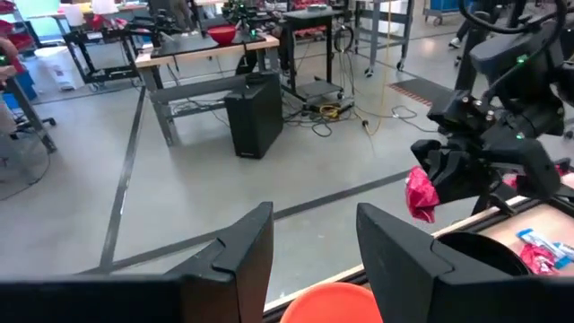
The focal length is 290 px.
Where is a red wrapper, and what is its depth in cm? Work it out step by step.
Location: (421, 194)
Edge pixels: (422, 168), (422, 219)
Apparent span = 219 - 168 = 51 px
True span ≈ 6.2 cm
Depth = focal length · true span / apparent span = 290 · 6.2 / 51 = 35.3 cm
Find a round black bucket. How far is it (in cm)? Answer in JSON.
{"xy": [473, 245], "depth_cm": 52.1}
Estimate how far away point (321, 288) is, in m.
0.429
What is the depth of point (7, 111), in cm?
240.4
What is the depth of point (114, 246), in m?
1.854
